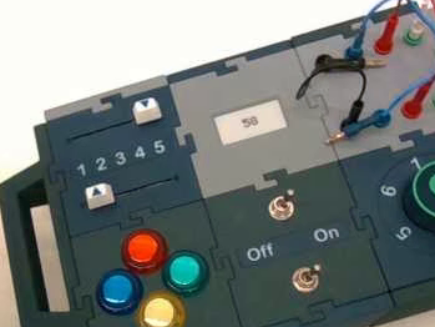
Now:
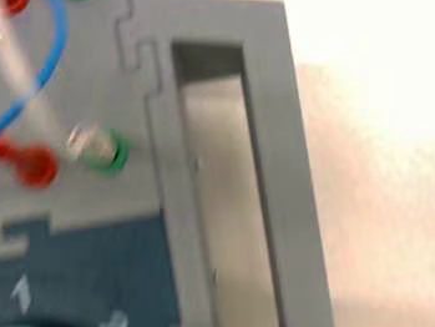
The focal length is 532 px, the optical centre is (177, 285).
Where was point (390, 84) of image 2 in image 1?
hidden
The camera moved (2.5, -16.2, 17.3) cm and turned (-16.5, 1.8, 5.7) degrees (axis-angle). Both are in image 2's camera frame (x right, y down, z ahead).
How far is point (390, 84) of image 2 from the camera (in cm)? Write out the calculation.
Same point in image 1: hidden, so can't triangulate
Depth by eye: about 24.0 cm
